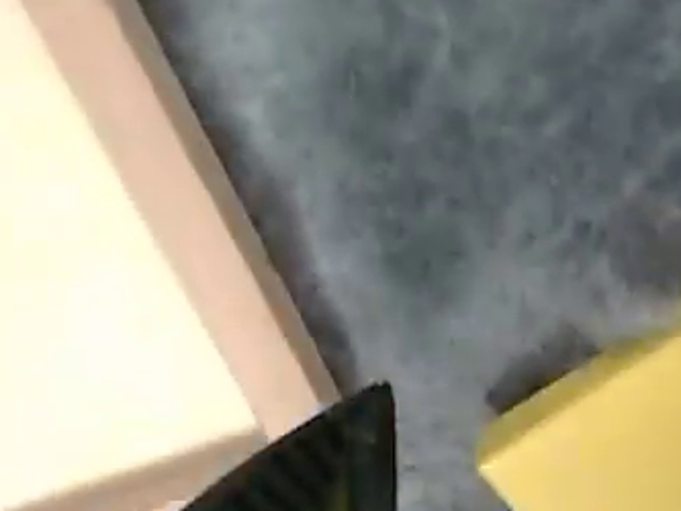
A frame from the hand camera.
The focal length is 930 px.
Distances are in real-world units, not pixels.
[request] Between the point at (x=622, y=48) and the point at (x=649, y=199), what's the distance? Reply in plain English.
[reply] About 20 millimetres, straight-line.
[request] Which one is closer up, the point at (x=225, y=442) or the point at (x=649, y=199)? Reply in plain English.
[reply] That's the point at (x=649, y=199).
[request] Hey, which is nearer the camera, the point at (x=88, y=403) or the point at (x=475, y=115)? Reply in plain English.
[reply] The point at (x=475, y=115) is in front.
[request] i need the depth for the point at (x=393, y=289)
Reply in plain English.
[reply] Roughly 130 millimetres.
